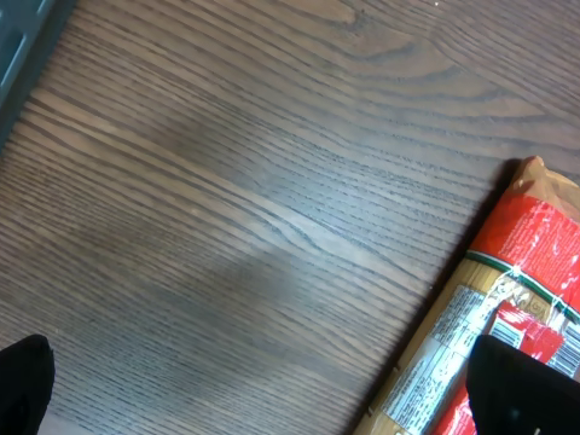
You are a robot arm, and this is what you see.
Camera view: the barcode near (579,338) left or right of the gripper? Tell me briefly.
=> My answer: right.
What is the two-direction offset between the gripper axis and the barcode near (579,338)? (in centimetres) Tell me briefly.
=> It's 17.5 centimetres right and 7.8 centimetres down.
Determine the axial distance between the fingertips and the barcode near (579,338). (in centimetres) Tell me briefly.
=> 8.8 centimetres ahead.
